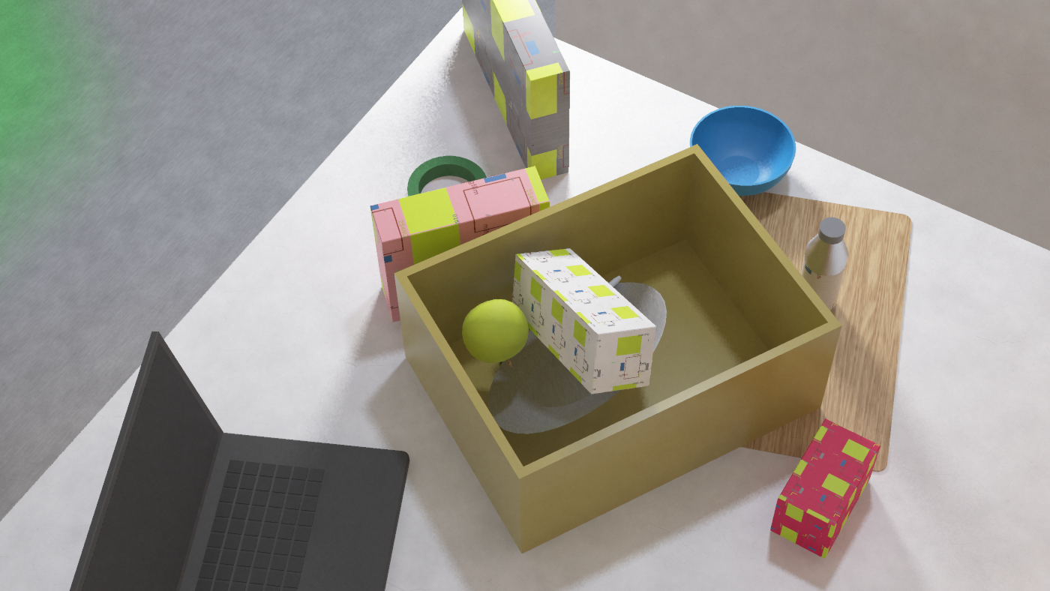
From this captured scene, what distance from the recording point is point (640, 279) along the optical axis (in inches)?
78.48

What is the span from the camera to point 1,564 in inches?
70.15

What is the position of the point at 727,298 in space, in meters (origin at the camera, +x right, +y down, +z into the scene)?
(0.250, 0.003, 1.975)

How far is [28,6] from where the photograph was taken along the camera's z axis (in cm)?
363.8

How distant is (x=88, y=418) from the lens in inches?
117.79

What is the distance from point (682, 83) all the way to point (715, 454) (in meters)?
0.92

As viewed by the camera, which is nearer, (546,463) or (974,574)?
(546,463)

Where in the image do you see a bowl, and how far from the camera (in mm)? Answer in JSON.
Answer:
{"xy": [746, 147], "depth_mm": 2112}

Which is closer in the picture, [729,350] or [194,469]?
[194,469]

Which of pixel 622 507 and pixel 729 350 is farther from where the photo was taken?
pixel 729 350

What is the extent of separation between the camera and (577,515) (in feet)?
5.82

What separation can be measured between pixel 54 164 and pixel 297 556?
1.84 metres

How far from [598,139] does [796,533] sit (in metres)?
0.64

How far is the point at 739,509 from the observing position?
1809mm

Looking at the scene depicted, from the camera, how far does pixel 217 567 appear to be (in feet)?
5.78

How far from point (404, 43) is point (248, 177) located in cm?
49.2

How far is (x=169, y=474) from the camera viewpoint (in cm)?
172.6

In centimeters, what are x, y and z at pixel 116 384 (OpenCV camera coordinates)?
(-77.7, 16.9, 303.5)

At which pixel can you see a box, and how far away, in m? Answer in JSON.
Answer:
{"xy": [824, 488], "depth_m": 1.735}
